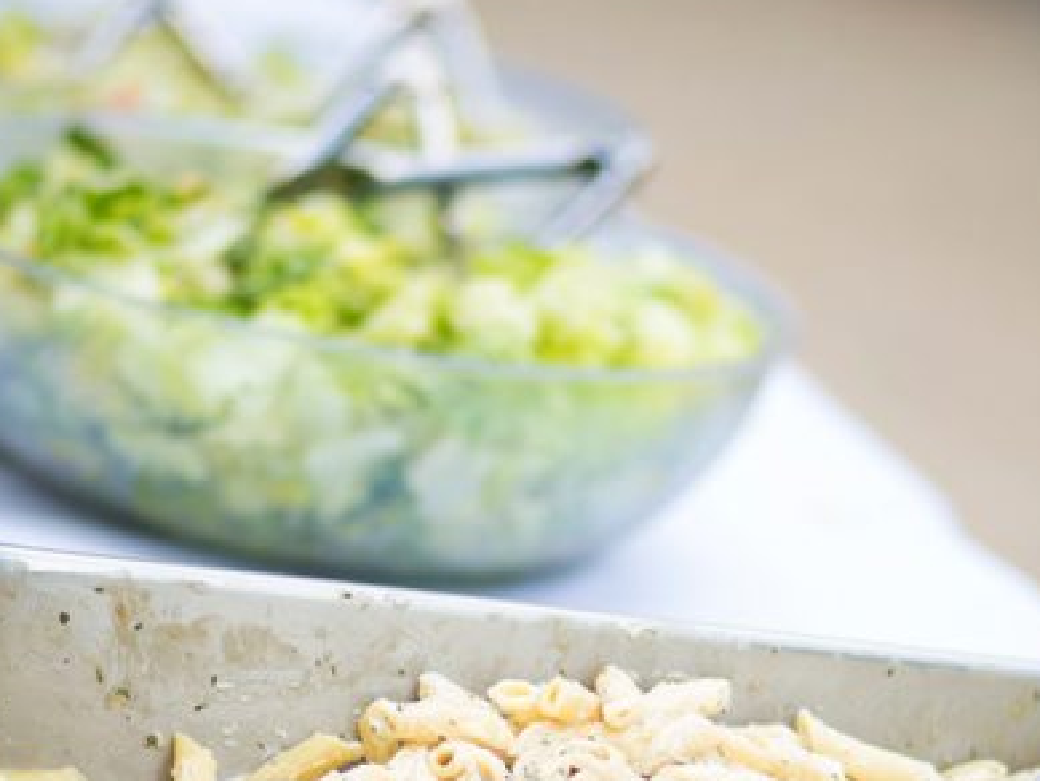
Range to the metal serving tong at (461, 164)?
From the viewpoint of this photo, the metal serving tong at (461, 164) is 1.85 meters away.
